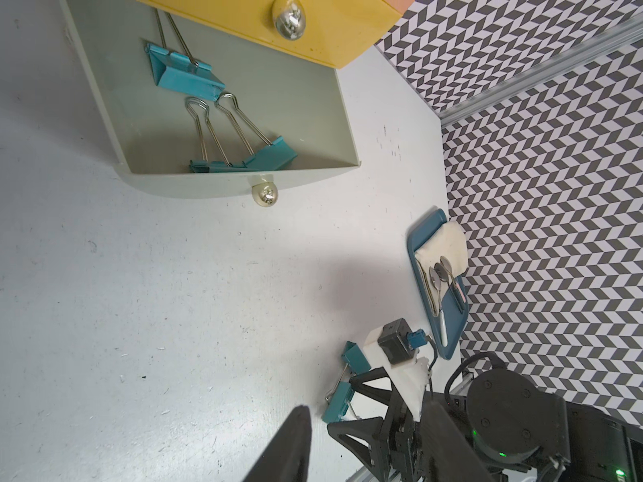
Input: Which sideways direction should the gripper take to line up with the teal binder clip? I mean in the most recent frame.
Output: Left
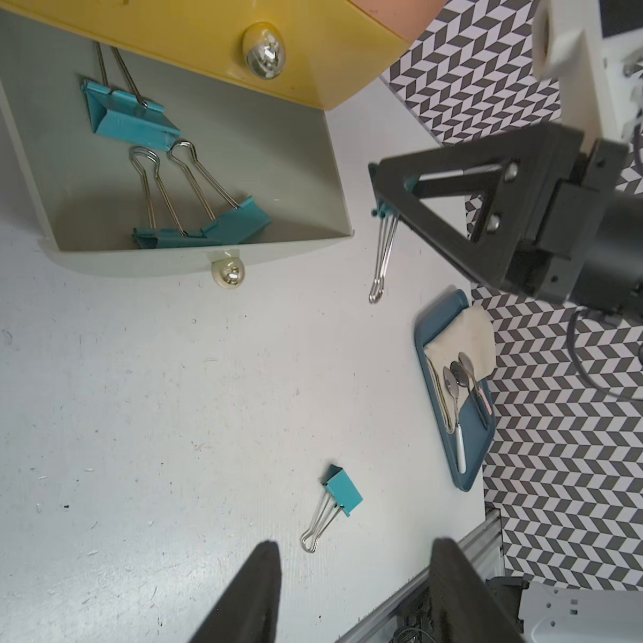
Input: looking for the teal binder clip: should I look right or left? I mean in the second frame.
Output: Left
